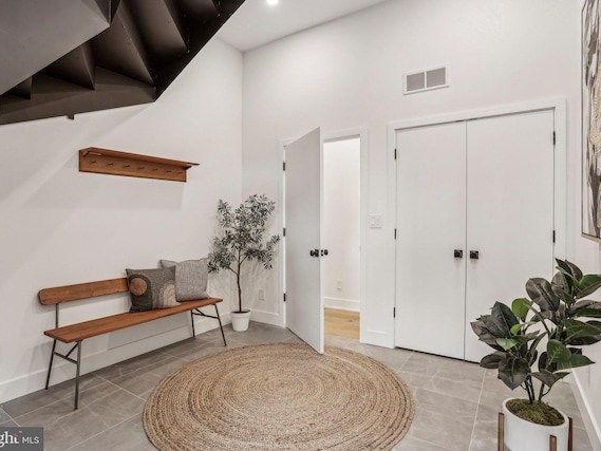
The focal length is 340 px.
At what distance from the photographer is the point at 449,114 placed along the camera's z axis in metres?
3.00

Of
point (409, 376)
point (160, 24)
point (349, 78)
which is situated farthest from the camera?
point (349, 78)

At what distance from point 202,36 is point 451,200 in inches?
93.7

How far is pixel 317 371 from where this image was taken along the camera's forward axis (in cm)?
282

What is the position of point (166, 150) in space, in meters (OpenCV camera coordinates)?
(-1.35, -0.76, 3.51)

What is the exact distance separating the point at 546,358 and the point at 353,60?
122 inches

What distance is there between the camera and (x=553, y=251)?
2.60 metres

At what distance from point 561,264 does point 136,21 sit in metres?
2.84

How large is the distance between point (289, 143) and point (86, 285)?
2.43m

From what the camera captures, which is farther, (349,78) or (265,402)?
(349,78)

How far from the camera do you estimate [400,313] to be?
3265mm

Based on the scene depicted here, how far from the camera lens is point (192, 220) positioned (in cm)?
377

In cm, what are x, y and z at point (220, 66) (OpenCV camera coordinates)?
(-95, -188, 408)

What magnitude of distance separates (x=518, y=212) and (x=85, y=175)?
3529mm

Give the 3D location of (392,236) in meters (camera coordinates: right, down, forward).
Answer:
(0.88, 0.10, 3.28)

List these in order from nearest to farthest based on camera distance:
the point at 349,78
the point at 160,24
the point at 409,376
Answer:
1. the point at 160,24
2. the point at 409,376
3. the point at 349,78

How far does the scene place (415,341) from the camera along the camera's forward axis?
3.20m

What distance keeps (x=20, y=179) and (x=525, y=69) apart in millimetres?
3898

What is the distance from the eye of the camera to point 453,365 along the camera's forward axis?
9.46ft

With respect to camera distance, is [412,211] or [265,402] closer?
[265,402]

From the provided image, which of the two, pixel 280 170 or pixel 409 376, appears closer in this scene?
pixel 409 376

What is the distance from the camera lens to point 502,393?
7.90 feet

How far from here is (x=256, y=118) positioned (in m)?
4.27
